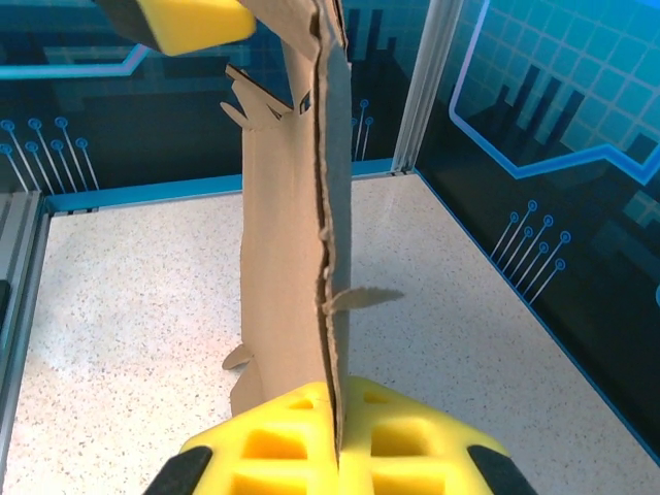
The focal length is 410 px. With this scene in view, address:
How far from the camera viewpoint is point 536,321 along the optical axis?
0.63 metres

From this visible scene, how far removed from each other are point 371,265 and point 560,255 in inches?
11.20

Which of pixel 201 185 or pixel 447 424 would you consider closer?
pixel 447 424

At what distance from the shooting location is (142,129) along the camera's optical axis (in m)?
0.70

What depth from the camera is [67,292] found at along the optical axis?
566 mm

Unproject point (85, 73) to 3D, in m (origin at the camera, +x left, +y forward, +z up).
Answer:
(0.377, 0.612, 0.273)

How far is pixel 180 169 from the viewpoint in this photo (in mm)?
778

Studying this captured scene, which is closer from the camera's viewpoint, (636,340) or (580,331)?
(636,340)

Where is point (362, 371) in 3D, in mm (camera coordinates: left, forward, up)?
(-41, 530, -158)

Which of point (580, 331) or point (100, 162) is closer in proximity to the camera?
point (580, 331)

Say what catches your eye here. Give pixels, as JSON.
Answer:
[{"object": "sheet", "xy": [294, 237]}]

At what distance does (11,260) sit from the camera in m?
0.59

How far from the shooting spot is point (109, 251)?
0.63 meters

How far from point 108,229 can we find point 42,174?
0.544 ft

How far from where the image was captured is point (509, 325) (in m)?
0.61

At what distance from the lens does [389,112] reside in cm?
85.3

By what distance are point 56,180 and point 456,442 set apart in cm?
83.5

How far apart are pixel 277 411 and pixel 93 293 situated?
1.951ft
